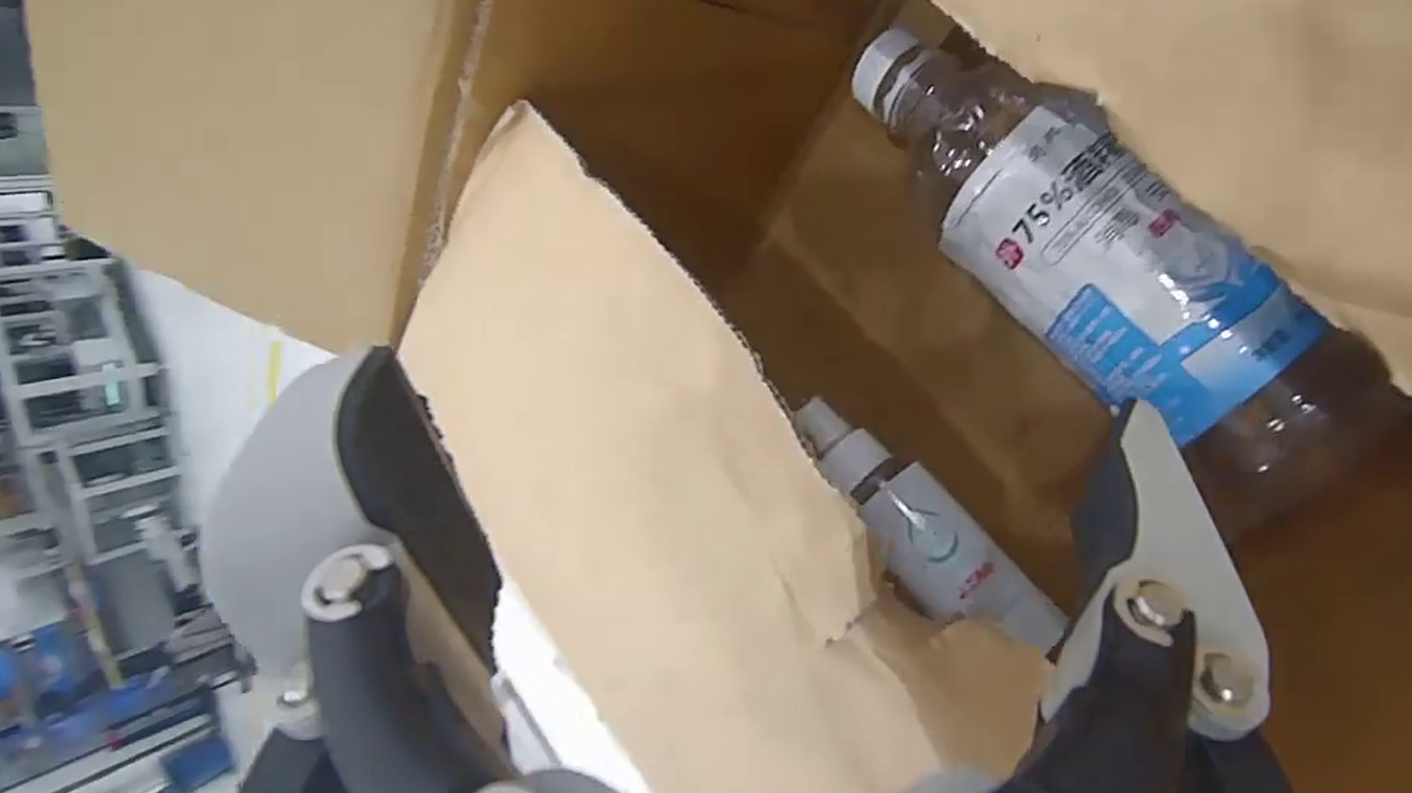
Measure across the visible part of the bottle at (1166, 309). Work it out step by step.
Physical span ≈ 18.3 cm
Edges: (890, 29), (1333, 477)
Apparent span = √((1333 - 890)² + (477 - 29)²) = 630 px
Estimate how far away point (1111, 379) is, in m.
0.187
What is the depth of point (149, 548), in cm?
423.1
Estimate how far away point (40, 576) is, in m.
3.991
